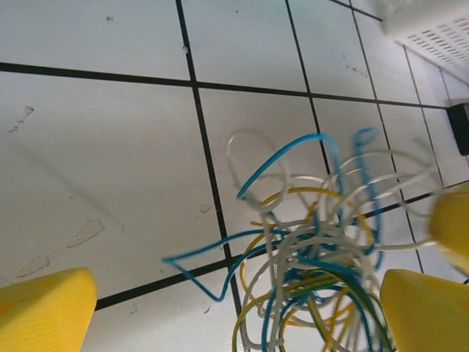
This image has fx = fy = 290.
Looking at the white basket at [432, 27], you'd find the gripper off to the left in this shot.
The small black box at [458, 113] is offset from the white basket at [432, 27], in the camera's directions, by 9.5 centimetres right, 6.6 centimetres down and 8.7 centimetres forward.
